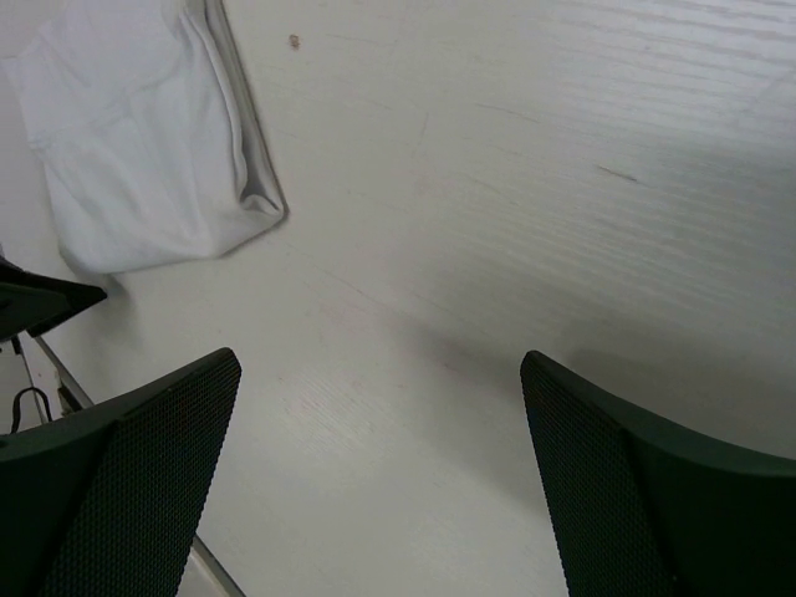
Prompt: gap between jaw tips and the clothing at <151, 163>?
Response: Roughly 24.8 centimeters.

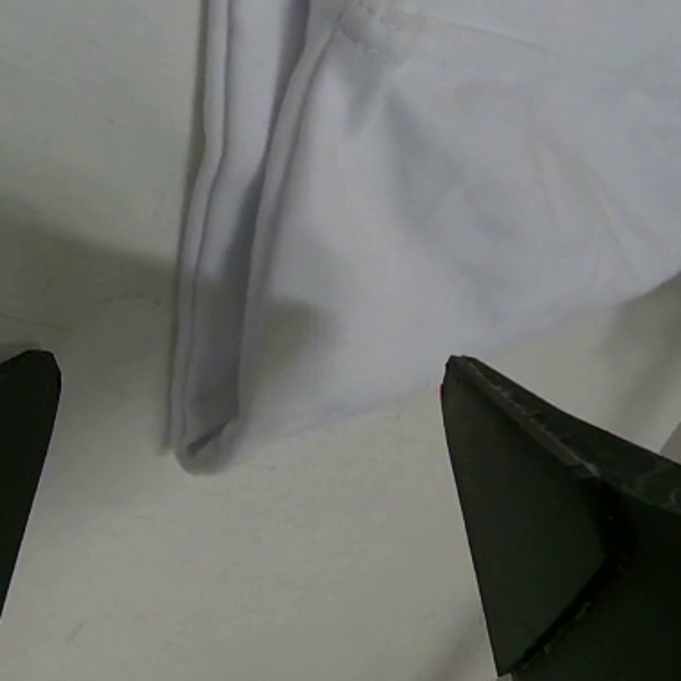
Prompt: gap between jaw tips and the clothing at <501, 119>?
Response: Roughly 10.4 centimeters.

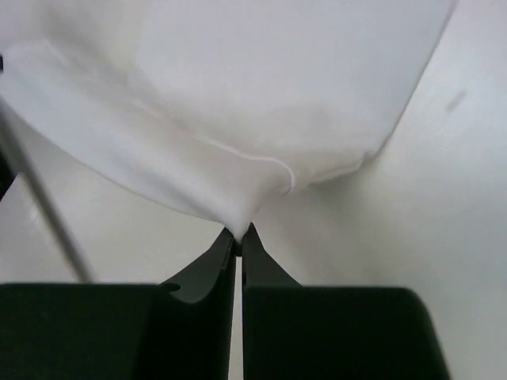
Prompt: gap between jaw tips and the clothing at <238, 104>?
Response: Roughly 21.5 centimeters.

